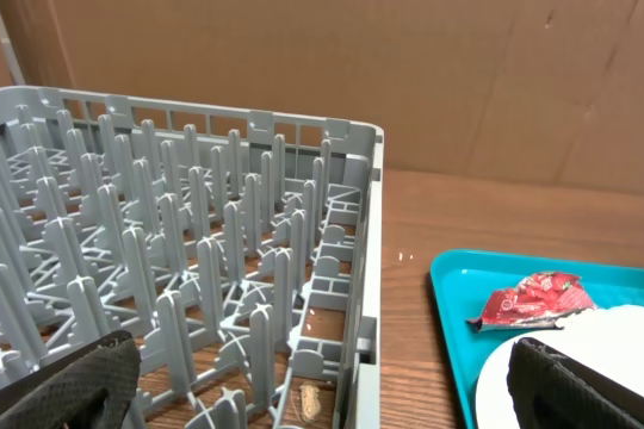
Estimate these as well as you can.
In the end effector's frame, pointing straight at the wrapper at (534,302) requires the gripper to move down.
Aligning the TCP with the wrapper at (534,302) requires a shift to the right.
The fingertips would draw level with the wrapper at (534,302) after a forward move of 20 centimeters.
